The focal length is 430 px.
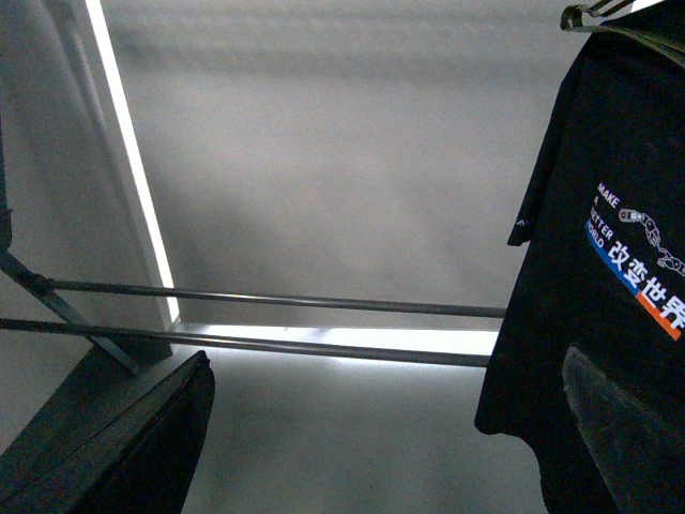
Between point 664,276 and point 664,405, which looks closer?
point 664,405

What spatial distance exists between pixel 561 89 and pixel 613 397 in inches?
27.04

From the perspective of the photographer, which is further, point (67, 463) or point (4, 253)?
point (4, 253)

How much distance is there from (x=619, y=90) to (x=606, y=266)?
0.228 metres

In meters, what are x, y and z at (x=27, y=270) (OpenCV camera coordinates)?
(-0.872, 0.023, 1.165)

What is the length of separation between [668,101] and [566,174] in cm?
18.8

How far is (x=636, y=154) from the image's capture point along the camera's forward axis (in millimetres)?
512

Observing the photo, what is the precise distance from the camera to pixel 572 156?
63.3cm

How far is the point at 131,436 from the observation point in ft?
0.230

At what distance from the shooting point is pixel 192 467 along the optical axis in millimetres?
88

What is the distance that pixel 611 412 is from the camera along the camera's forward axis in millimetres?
83

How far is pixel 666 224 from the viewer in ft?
1.531

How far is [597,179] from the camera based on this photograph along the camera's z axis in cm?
58.6

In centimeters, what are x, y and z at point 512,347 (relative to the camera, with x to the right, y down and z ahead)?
(30.8, 15.5, 77.3)

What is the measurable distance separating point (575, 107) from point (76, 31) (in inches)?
50.72

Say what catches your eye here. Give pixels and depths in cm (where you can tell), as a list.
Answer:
- coat hanger (571, 18)
- T-shirt (598, 322): 59.5 cm

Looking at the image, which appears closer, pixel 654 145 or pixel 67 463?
pixel 67 463

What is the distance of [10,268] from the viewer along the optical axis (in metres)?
1.124
